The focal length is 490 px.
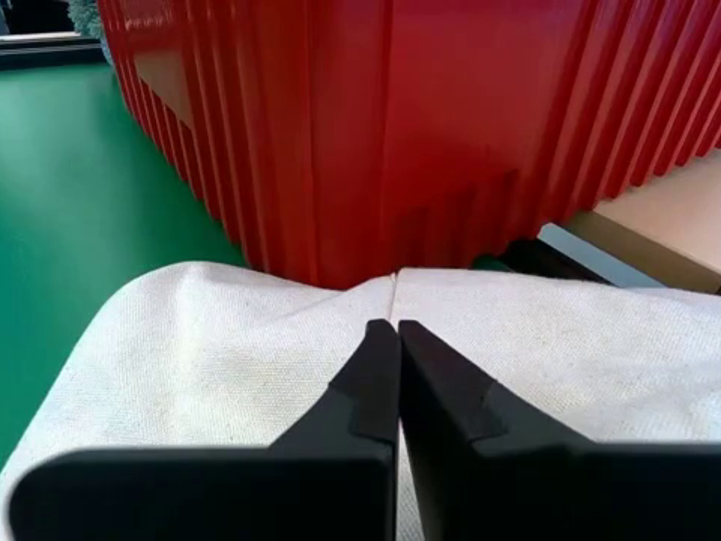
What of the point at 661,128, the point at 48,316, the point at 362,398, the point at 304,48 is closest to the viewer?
the point at 362,398

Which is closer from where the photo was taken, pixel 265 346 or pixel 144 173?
pixel 265 346

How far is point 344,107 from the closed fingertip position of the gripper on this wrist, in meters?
0.116

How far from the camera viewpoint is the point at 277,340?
0.209 m

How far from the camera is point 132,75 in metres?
0.398

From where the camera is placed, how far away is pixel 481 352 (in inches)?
7.73

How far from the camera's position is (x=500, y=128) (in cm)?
25.1

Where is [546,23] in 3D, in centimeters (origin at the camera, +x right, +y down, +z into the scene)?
(8.5, -11.4, 22.5)

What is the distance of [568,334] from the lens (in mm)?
200

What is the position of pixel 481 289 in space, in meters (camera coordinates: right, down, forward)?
(0.054, 0.008, 0.222)

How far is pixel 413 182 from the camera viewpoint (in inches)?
9.21

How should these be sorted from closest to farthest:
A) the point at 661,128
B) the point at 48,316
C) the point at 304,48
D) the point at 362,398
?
1. the point at 362,398
2. the point at 304,48
3. the point at 48,316
4. the point at 661,128

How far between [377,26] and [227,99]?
90mm

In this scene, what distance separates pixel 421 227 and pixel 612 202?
0.667 feet

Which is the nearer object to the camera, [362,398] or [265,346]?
[362,398]

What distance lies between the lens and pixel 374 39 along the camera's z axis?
177 millimetres

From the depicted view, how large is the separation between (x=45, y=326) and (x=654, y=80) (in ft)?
1.287

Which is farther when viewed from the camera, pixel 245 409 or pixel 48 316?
pixel 48 316

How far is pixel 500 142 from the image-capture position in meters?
0.257

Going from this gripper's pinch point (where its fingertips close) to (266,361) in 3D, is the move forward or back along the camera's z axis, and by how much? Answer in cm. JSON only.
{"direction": "forward", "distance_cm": 9.2}

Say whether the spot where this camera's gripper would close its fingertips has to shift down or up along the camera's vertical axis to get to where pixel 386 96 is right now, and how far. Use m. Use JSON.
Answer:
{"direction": "up", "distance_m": 0.087}

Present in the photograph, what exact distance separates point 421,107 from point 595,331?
0.118 m

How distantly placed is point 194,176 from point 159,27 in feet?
0.310

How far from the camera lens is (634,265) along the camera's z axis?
352 mm

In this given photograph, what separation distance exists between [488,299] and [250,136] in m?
0.129

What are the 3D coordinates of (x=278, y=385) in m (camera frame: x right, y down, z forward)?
(-0.033, 0.046, 0.193)

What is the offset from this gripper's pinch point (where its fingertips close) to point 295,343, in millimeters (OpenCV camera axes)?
(-36, 12, 99)
